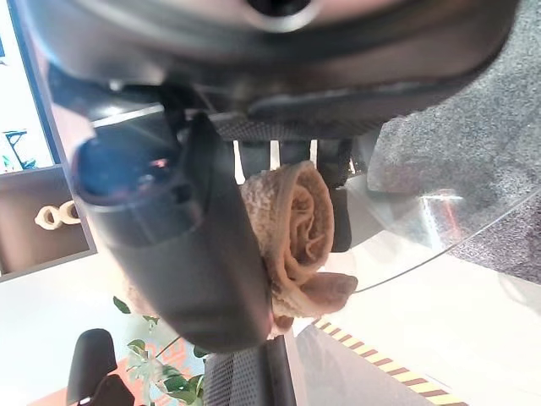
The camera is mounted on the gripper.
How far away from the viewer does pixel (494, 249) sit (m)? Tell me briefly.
Maybe 0.532 metres.
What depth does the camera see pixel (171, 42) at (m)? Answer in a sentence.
The depth is 0.045 metres.
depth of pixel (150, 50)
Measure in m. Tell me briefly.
0.046 metres, roughly.
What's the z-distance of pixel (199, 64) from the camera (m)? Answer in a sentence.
I'd say 0.049 metres.
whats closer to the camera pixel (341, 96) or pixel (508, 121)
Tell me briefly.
Going with pixel (341, 96).
